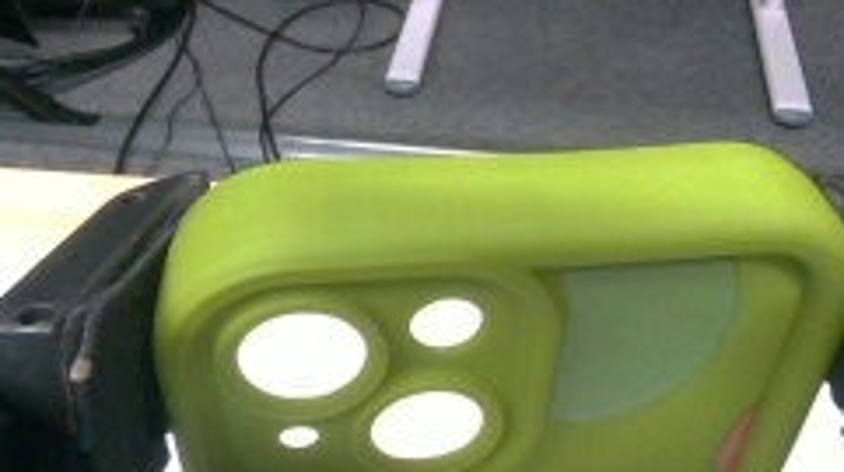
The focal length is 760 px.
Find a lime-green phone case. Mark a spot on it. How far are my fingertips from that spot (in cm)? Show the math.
Where the fingertips would meet: pixel (486, 220), depth: about 11.2 cm
Lime-green phone case: pixel (495, 347), depth: about 7.7 cm
Ahead = object depth - fingertip depth = 7.7 - 11.2 = -3.5 cm
Right of the fingertips: about -0.2 cm
Down from the fingertips: about 1.1 cm
Straight-line distance = sqrt(ahead^2 + right^2 + down^2) = sqrt((-3.5)^2 + (-0.2)^2 + 1.1^2) = 3.7 cm
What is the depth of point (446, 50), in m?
1.646
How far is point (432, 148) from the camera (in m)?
1.439
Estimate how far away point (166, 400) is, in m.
0.077
